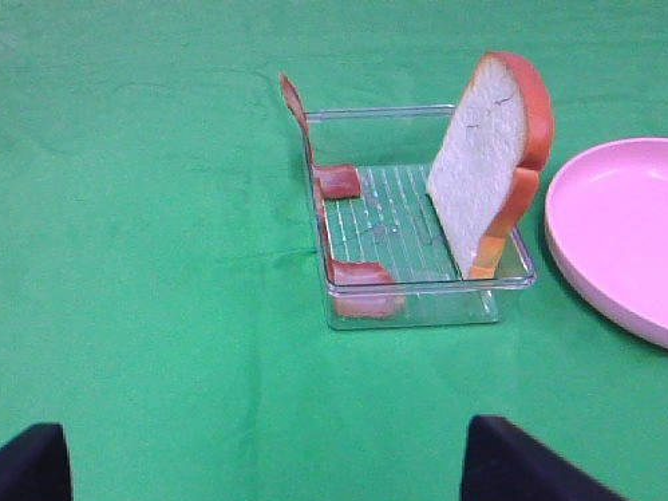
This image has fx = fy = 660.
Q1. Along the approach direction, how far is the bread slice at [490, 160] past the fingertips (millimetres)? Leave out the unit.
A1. 325

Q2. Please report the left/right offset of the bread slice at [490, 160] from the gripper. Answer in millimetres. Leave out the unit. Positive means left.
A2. -150

